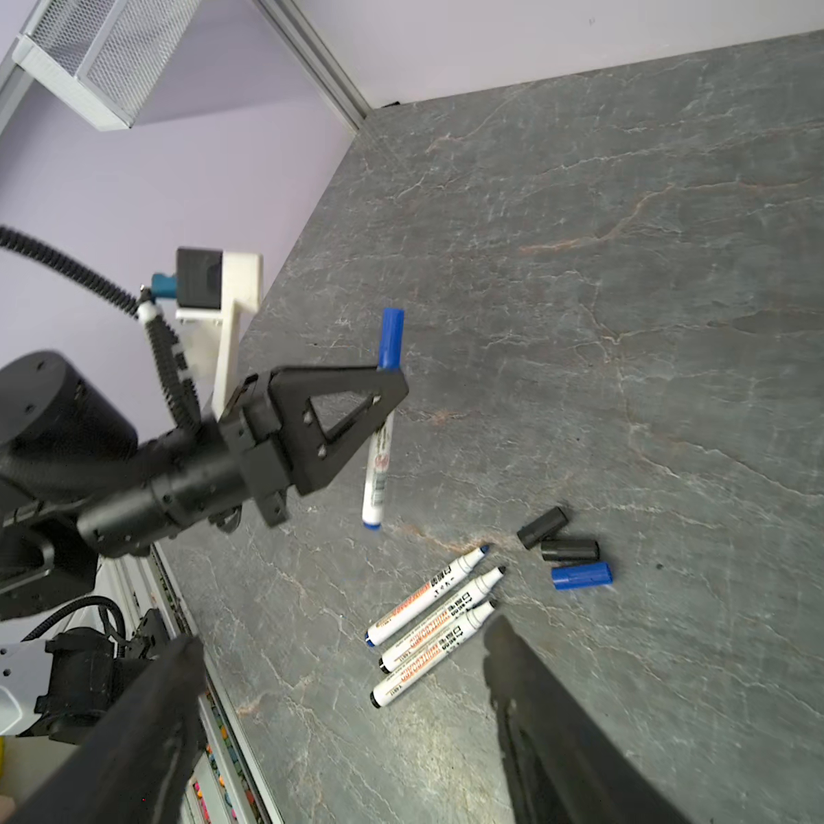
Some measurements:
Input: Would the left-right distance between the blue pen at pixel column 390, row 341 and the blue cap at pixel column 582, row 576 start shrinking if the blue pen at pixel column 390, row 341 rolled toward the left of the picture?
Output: no
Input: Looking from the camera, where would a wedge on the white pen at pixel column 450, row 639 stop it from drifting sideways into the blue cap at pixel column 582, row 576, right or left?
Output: right
